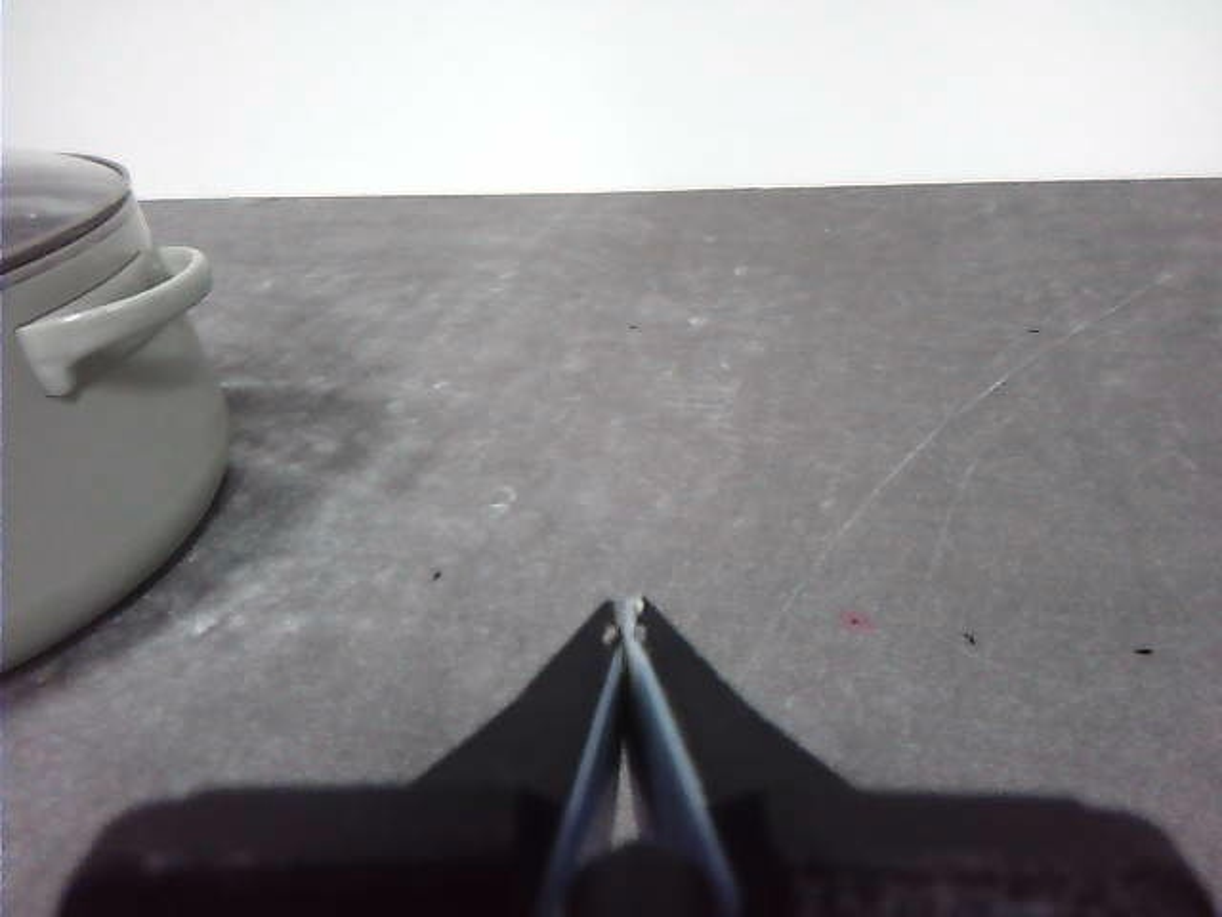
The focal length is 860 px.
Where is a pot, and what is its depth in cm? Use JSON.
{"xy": [84, 440], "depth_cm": 28.9}
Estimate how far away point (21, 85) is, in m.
0.838
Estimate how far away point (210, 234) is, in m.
0.759
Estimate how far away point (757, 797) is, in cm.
6.1
